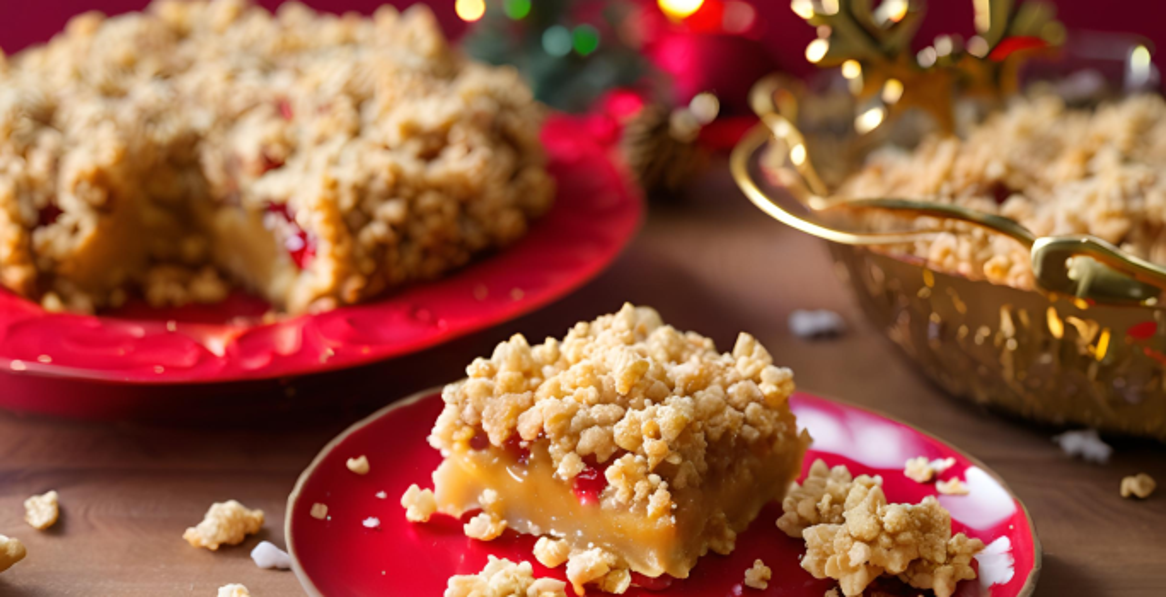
(1) Judging from the image, how far is the scattered crumb seen at column 224, row 526 from the surface at column 653, row 434 in inches?
Solution: 3.7 inches.
(2) Need depth of the surface at column 653, row 434 from the camera. Use inches.
Solution: 12.0 inches.
(3) I'm trying to tell which is farther from the camera, the scattered crumb seen at column 224, row 526 or the surface at column 144, row 203.
Solution: The surface at column 144, row 203.
(4) What is the depth value of the surface at column 244, row 169 in inches?
Solution: 16.8 inches.
